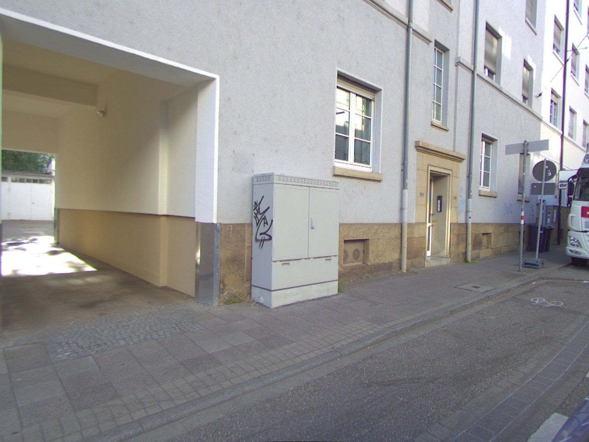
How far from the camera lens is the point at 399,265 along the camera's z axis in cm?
823

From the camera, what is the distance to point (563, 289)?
724 centimetres

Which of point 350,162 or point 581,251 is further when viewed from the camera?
point 581,251

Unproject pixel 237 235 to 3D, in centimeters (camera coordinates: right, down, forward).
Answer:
(-83, 21, 536)

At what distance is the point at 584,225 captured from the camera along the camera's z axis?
34.2ft

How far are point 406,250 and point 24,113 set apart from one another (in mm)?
12522

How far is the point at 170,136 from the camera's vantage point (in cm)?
620

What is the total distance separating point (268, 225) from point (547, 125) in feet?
53.6

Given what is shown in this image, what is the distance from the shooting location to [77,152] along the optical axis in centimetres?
1054

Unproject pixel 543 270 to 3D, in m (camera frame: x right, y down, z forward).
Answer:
(6.30, 1.20, 9.09)

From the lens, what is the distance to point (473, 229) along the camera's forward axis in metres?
10.6

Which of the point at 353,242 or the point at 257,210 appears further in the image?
the point at 353,242

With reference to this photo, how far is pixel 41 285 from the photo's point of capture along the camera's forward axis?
6092 mm

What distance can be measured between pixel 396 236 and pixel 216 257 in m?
4.48

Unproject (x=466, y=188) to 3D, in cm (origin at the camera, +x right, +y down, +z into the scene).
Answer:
(502, -91, 1054)

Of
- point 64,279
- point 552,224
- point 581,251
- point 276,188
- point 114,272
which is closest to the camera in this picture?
point 276,188

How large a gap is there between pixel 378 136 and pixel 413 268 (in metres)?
3.10

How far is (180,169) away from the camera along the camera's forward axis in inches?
233

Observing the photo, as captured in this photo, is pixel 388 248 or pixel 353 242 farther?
pixel 388 248

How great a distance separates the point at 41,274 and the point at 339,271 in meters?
5.58

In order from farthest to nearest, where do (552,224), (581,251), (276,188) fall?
(552,224) → (581,251) → (276,188)

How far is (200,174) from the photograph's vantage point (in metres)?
5.31

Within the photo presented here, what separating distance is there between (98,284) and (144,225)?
1252 mm
